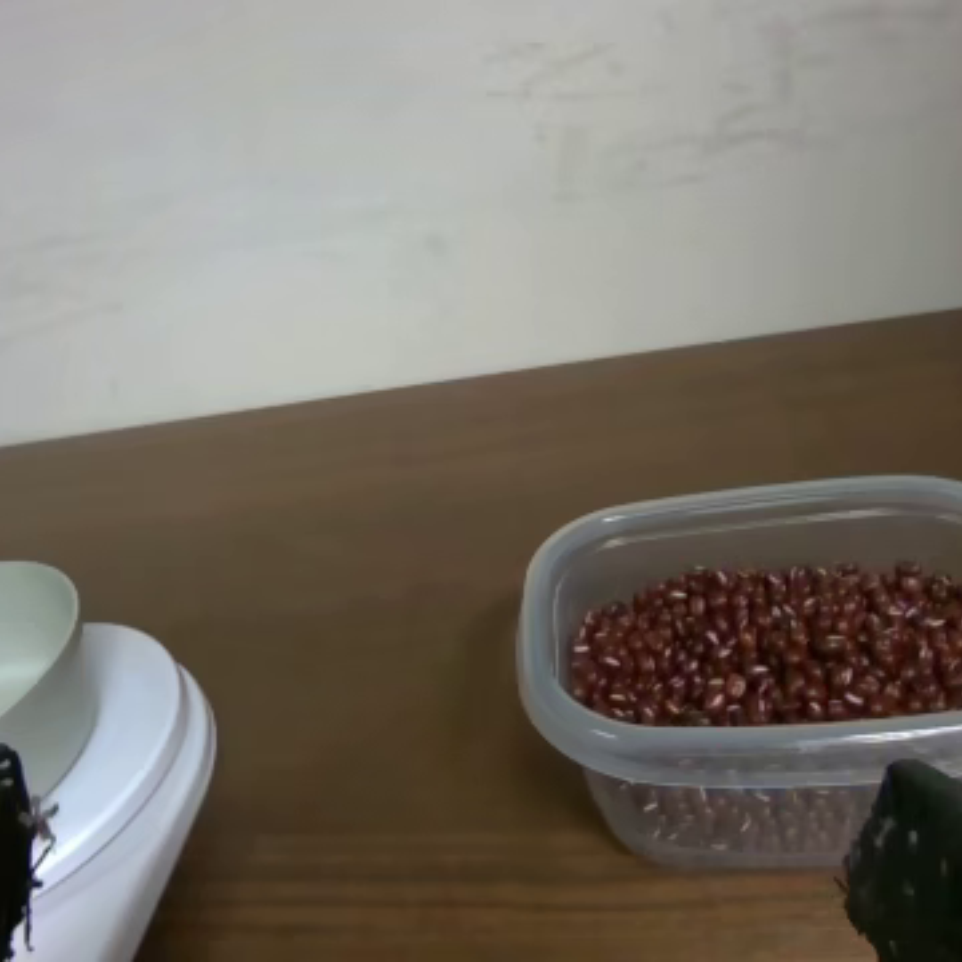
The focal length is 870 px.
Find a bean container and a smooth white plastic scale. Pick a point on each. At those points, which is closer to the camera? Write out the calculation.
Bean container: at (717, 797), depth ≈ 23.2 cm
Smooth white plastic scale: at (129, 792), depth ≈ 28.7 cm
Comparison: 23.2 < 28.7
Closer: bean container
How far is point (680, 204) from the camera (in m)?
0.559
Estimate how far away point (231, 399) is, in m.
0.653
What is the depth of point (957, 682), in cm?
25.1
